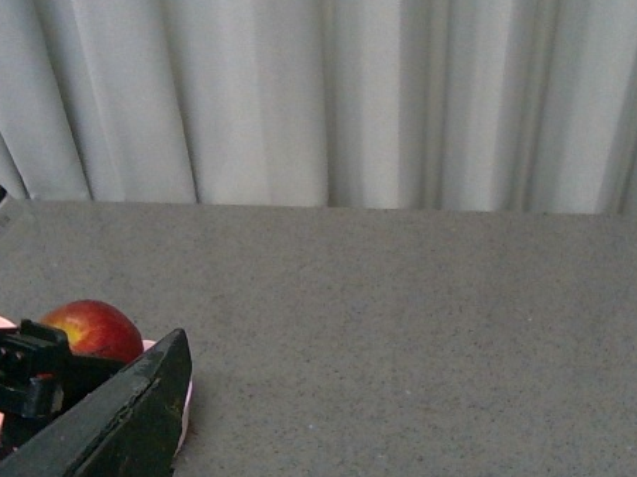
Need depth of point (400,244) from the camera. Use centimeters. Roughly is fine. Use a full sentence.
Point (400,244) is at a depth of 65 cm.

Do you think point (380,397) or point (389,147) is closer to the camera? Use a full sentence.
In this photo, of point (380,397) and point (389,147), the one closer to the camera is point (380,397).

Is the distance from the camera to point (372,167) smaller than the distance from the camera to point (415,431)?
no

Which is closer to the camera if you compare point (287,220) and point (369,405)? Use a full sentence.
Between point (287,220) and point (369,405), the one that comes first in depth is point (369,405).

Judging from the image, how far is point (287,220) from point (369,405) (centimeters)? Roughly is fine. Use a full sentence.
As the crow flies, point (287,220) to point (369,405) is 31 cm.

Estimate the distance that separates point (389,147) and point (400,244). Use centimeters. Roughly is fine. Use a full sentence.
In the real scene, point (389,147) and point (400,244) are separated by 12 cm, point to point.

